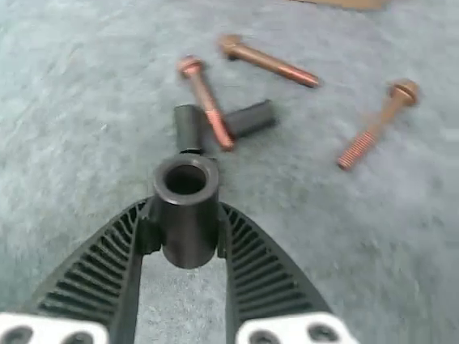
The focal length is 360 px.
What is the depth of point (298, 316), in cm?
7.8
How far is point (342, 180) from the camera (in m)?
0.241
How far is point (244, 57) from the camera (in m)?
0.272
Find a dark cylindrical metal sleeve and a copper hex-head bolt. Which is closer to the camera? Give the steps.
Dark cylindrical metal sleeve: at (186, 182), depth ≈ 10.9 cm
Copper hex-head bolt: at (404, 89), depth ≈ 24.4 cm
Compare the depths: 10.9 < 24.4
Answer: dark cylindrical metal sleeve
